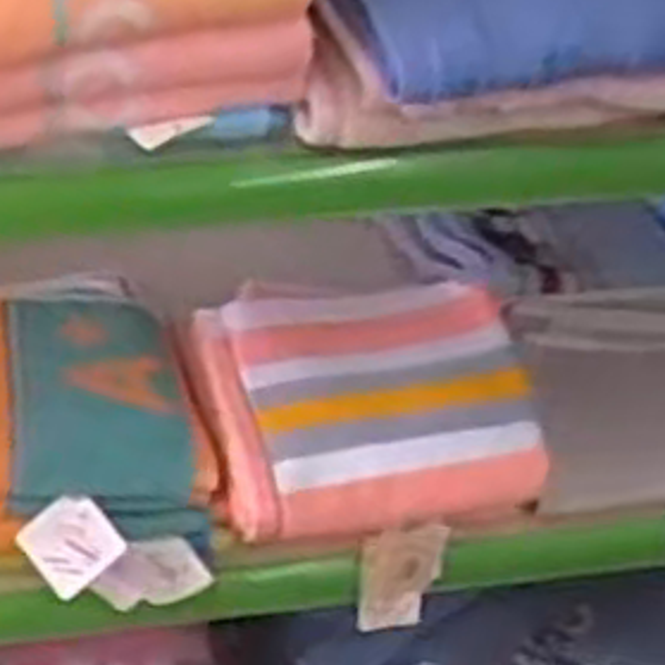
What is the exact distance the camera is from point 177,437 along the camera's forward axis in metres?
0.942

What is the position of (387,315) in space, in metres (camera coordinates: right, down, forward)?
(0.035, -0.011, 1.035)

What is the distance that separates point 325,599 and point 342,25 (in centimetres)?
42.1

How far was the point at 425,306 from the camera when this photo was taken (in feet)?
3.426

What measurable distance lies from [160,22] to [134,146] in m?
0.067

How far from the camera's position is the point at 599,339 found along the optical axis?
1.142 meters

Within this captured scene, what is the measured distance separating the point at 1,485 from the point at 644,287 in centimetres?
50.2

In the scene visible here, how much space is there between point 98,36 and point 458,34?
163 millimetres

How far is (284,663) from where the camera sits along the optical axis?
1.189m

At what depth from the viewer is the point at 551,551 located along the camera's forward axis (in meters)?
1.043

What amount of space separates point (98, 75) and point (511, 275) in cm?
49.3

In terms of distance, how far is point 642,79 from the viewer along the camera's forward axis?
0.767m

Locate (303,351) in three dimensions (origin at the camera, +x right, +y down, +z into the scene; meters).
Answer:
(-0.018, 0.012, 0.987)

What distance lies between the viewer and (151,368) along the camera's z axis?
0.969 metres

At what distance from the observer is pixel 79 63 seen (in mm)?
682

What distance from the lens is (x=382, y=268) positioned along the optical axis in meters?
1.149

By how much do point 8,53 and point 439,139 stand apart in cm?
21.8

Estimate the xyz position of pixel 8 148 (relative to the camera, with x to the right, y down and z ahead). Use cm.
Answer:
(-14.8, -8.4, 70.8)
